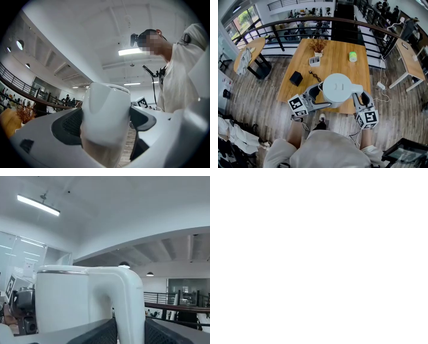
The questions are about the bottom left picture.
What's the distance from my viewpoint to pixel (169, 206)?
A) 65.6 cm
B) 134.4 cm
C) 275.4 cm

B)

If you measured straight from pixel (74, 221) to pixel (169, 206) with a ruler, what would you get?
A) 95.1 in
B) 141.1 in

B)

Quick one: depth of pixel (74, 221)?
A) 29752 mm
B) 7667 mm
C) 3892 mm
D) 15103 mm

C)

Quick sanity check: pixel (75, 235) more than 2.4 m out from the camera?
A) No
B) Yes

B)

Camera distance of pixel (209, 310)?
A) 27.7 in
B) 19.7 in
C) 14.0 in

B)

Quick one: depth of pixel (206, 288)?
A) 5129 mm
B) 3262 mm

B)

